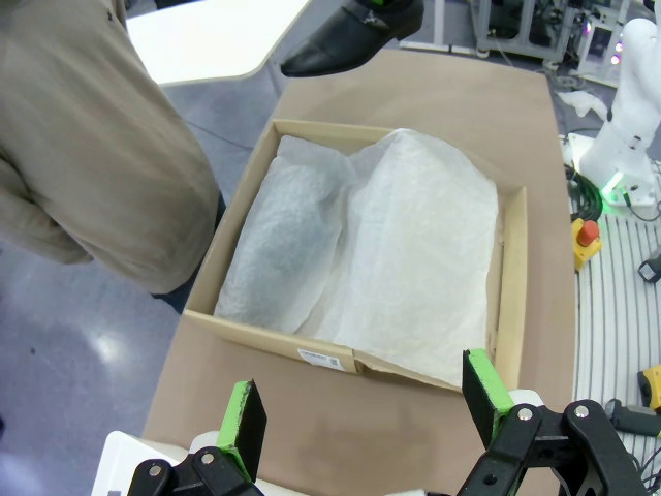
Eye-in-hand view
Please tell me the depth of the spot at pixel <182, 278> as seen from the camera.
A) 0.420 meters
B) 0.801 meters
B
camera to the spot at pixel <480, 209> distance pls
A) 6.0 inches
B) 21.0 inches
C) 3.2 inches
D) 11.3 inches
B
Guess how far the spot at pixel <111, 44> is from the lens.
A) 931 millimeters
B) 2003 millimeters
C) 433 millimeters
C
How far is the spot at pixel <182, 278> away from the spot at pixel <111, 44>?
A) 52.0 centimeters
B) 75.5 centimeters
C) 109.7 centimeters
A
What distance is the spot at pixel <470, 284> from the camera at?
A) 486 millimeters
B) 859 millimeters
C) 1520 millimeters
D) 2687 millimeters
A
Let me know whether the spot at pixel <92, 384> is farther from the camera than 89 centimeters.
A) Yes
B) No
A
